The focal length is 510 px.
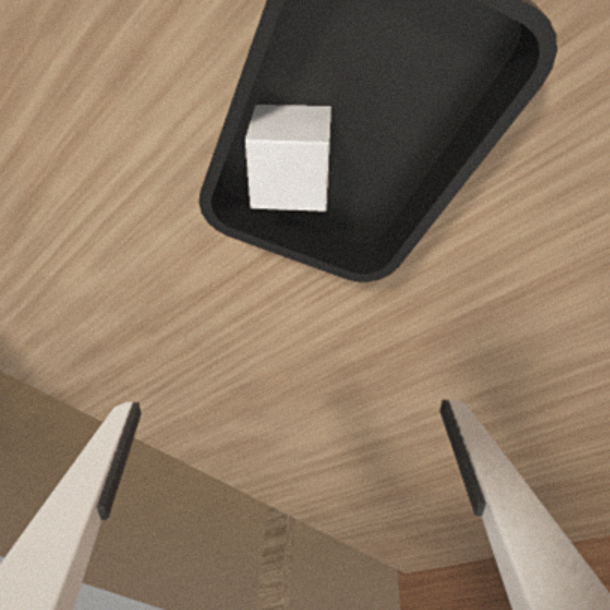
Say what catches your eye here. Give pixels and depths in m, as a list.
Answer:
- block [288,156]: 0.198 m
- tray [381,84]: 0.207 m

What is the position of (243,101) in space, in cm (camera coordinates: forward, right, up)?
(19.0, -2.4, 7.9)

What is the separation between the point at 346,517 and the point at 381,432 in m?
0.176

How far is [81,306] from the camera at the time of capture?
1.069ft

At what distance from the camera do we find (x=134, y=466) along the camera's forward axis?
2.500 m

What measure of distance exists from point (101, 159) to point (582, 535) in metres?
0.566

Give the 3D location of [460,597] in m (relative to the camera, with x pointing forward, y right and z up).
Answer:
(0.596, 0.174, -0.326)

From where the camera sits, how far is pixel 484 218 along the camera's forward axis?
0.257 m

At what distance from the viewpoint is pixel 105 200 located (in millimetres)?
262

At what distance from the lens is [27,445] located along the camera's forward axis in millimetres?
2416

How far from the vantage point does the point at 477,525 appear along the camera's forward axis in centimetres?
53.4

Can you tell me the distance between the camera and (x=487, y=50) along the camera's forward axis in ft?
0.640

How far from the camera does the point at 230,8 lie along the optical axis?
0.626 ft
